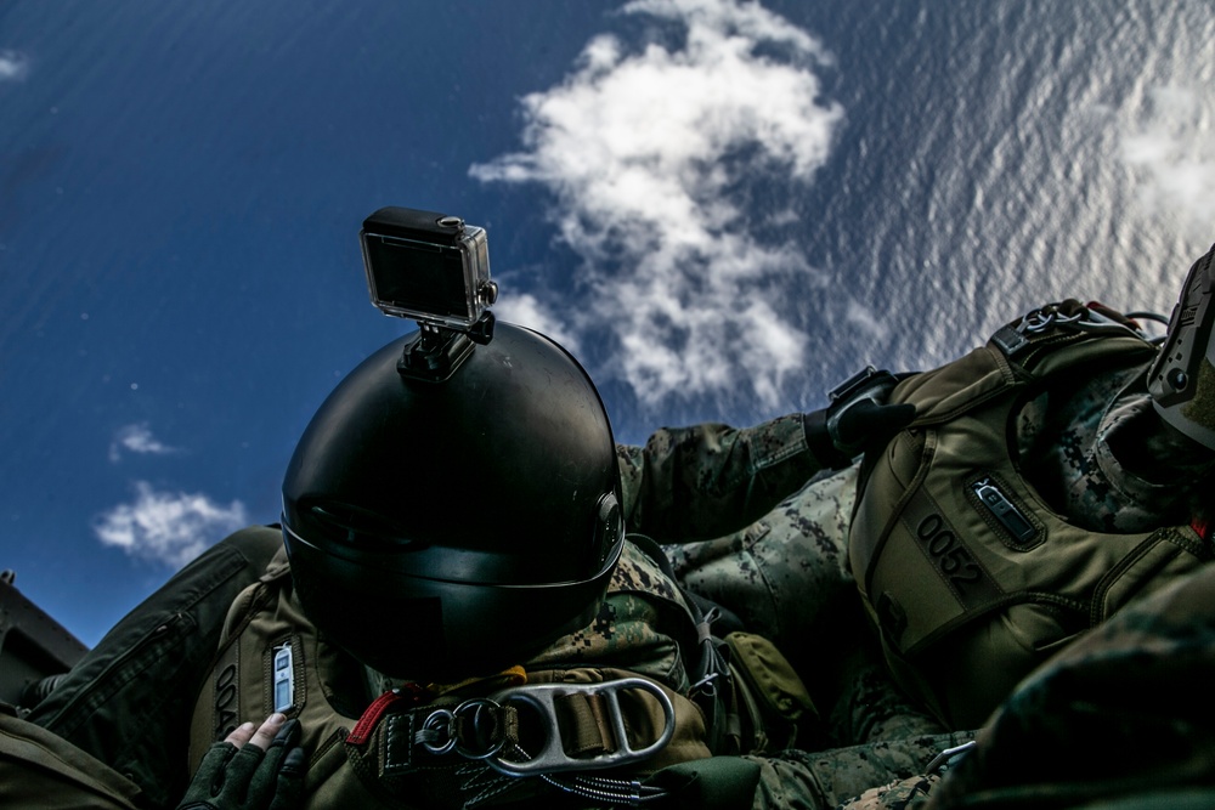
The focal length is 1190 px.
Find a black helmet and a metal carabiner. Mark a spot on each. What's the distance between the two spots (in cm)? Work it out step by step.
Black helmet: at (456, 509), depth ~ 78.0 cm
Metal carabiner: at (553, 738), depth ~ 83.5 cm
Difference in the image plane ~ 17.7 cm
Depth difference = 83.5 - 78.0 = 5.5 cm
Straight-line distance = sqrt(difference in the image plane**2 + depth difference**2) = sqrt(17.7**2 + 5.5**2) = 18.5 cm
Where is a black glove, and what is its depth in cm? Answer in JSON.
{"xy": [857, 419], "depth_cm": 108.5}
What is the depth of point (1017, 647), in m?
0.931
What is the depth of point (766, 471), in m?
1.123
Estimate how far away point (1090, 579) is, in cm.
91.4
